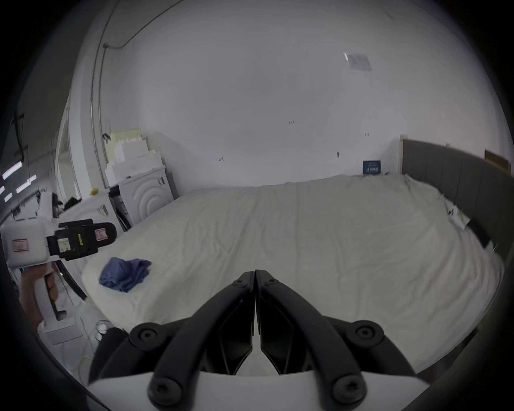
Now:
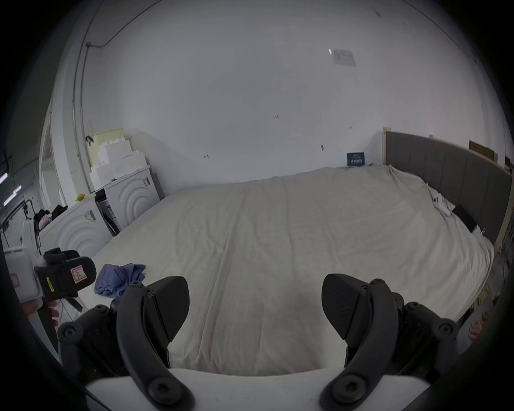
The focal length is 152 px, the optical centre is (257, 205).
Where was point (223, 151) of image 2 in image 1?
[238, 155]
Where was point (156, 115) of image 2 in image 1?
[173, 117]
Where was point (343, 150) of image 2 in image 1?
[359, 157]
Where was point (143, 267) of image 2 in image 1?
[148, 264]
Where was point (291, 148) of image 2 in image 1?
[306, 154]
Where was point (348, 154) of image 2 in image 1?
[364, 162]
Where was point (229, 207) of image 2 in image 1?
[240, 210]
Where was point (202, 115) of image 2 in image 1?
[218, 119]
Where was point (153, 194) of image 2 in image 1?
[167, 193]
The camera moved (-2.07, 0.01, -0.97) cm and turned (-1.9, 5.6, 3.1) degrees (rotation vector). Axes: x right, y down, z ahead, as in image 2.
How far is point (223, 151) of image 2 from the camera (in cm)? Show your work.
Same point in image 1: (238, 155)
Lens distortion: small
With the camera's turn undone = (238, 155) rotated by (1.9, -5.6, -3.1) degrees = (219, 150)
Disparity in x = 219 - 223 = -4 px, too small to triangulate
Estimated depth ~ 121.8 cm
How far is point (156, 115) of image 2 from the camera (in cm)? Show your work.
Same point in image 1: (173, 117)
Lens distortion: too large to triangulate
Estimated depth ~ 108.9 cm
